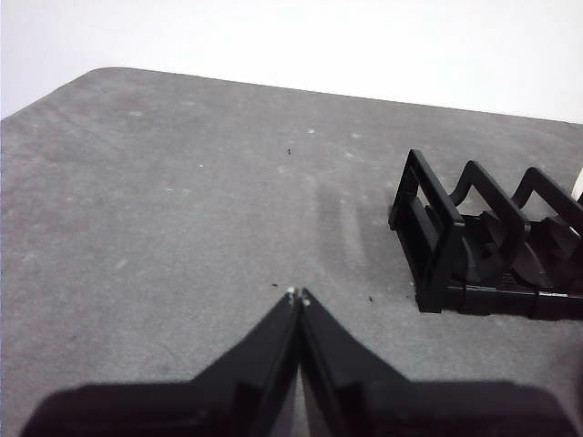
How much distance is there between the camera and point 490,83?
2.362 ft

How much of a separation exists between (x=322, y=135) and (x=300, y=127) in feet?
0.11

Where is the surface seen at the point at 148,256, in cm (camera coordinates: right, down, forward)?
(-11.2, 2.8, 30.9)

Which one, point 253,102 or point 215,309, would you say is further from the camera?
point 253,102

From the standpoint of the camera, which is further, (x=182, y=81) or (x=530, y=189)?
(x=182, y=81)

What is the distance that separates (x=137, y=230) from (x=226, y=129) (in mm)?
235

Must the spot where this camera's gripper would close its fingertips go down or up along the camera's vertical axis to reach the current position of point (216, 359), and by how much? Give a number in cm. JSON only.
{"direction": "down", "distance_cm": 5.5}

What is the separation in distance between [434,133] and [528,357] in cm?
40.6

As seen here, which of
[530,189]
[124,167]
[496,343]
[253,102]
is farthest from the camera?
[253,102]

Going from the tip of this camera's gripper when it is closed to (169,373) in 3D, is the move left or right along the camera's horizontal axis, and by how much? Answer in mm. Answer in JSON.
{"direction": "left", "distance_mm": 71}

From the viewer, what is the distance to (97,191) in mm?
373

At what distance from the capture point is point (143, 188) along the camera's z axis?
0.39 meters

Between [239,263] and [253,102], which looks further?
[253,102]

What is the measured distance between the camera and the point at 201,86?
0.67 metres

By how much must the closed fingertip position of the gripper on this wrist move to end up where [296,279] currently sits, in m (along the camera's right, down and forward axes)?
(-0.001, 0.018, 0.176)

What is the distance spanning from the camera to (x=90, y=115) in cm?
51.4

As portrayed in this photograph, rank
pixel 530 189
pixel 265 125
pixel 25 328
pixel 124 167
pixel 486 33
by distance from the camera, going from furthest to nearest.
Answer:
pixel 486 33
pixel 265 125
pixel 124 167
pixel 530 189
pixel 25 328

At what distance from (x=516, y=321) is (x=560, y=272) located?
5.4cm

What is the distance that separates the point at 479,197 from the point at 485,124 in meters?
0.28

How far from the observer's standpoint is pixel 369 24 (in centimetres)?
67.2

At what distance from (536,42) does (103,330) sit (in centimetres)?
75.6

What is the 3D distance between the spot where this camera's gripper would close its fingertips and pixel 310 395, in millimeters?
35

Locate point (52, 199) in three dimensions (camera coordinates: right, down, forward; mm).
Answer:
(-210, -16, 355)

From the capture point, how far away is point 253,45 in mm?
692

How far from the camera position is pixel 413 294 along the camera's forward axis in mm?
310

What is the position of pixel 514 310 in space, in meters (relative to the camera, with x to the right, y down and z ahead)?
(0.156, 0.067, 0.301)

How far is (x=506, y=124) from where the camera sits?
2.269 ft
